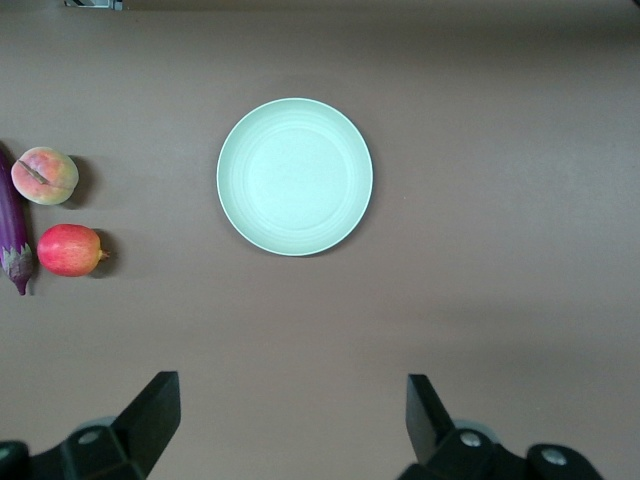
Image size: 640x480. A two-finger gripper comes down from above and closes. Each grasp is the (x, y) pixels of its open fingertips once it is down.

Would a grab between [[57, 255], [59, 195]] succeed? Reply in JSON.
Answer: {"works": false, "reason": "finger_hits_object"}

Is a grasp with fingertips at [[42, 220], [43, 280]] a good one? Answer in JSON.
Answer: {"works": false, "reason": "slips"}

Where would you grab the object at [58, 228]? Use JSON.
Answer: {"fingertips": [[68, 220], [78, 280]]}

